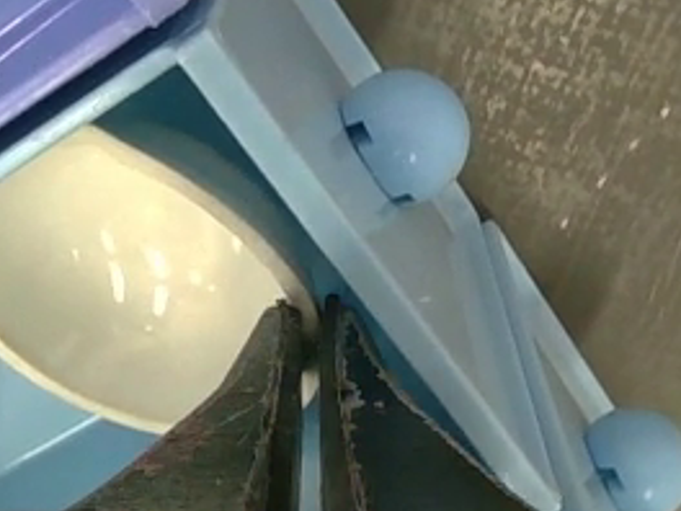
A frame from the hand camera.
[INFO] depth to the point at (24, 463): 0.21 meters
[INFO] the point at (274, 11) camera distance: 0.13 meters
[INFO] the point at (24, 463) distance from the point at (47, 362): 0.05 meters
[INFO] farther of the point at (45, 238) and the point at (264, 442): The point at (45, 238)
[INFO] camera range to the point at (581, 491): 0.17 meters
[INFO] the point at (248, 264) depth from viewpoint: 0.16 meters
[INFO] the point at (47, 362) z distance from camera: 0.17 meters
